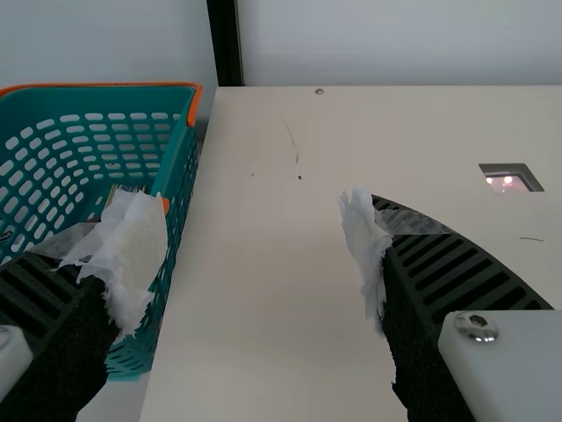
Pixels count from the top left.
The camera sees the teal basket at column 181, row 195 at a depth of 0.37 metres.
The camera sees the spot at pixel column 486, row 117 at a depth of 0.52 metres.
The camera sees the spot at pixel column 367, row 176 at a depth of 0.43 metres.
